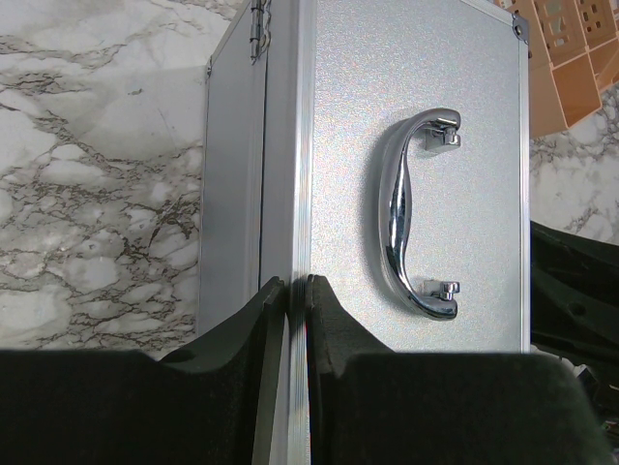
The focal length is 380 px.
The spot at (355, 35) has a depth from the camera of 6.5 in.
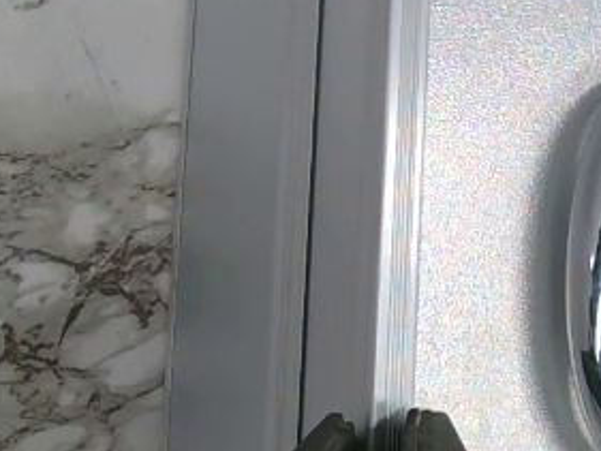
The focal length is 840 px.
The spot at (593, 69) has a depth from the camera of 6.7 in.
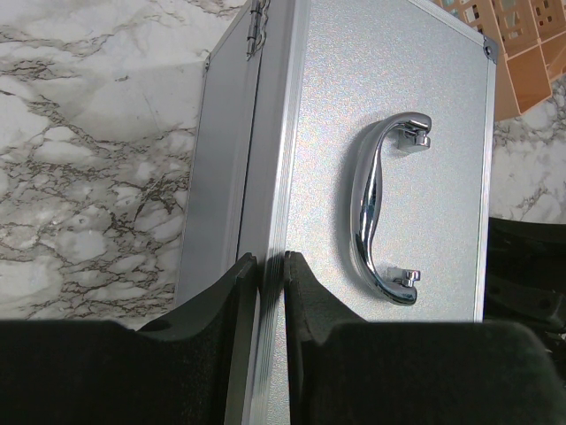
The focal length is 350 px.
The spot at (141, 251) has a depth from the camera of 10.6 in.
